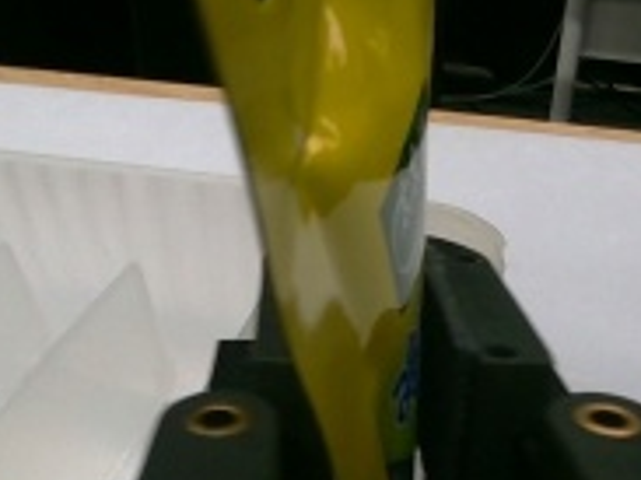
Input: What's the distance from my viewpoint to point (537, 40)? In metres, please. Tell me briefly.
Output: The camera is separated from point (537, 40) by 1.910 metres.
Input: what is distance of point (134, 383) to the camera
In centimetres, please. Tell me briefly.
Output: From where the picture was taken, point (134, 383) is about 24.7 centimetres away.
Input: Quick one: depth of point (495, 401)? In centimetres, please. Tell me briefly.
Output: Point (495, 401) is at a depth of 7.6 centimetres.
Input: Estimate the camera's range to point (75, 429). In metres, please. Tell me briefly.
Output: The estimated depth of point (75, 429) from the camera is 0.224 metres.
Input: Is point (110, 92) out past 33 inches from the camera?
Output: No.
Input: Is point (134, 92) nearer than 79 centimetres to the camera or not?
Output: Yes.
